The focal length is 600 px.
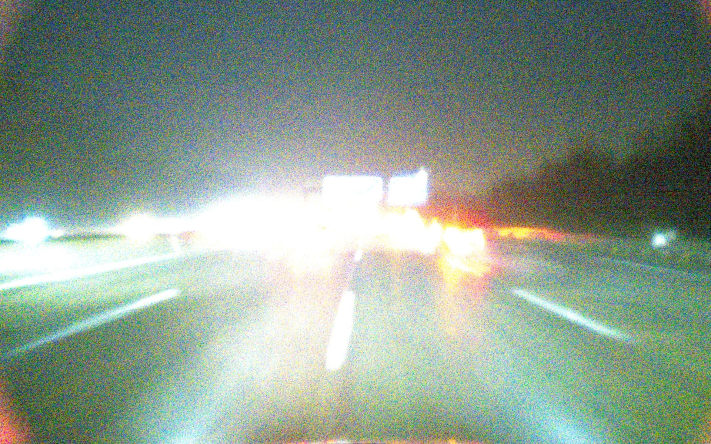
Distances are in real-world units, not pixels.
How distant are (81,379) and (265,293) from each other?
21.2 feet

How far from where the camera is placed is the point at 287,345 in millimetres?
7160

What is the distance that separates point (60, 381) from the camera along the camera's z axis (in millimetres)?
5565

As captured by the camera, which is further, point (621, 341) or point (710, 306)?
point (710, 306)

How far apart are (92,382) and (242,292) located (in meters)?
6.92

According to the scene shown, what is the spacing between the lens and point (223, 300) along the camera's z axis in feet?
36.3

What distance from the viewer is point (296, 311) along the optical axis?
1011cm

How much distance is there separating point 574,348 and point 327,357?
3059 mm

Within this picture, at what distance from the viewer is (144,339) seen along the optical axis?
7562 mm

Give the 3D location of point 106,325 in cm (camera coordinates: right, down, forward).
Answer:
(-364, 146, 851)

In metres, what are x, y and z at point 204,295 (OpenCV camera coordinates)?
(-3.13, 1.47, 11.90)

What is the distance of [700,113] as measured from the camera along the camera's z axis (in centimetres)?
3710

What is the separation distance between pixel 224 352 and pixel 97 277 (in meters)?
9.63

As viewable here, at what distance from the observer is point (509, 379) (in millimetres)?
5851

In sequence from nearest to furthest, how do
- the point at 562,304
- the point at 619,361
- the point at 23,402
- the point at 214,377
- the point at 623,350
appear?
the point at 23,402 < the point at 214,377 < the point at 619,361 < the point at 623,350 < the point at 562,304

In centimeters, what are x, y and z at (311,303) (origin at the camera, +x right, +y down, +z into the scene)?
(-91, 150, 1102)

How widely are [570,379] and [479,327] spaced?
2.83 meters

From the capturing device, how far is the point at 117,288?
12963mm

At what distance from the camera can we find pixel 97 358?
21.1ft

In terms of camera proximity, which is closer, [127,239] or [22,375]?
[22,375]

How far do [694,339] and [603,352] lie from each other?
1.84 meters

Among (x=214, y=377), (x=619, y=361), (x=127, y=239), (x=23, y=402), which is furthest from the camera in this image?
(x=127, y=239)

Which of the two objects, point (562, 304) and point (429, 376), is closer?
point (429, 376)
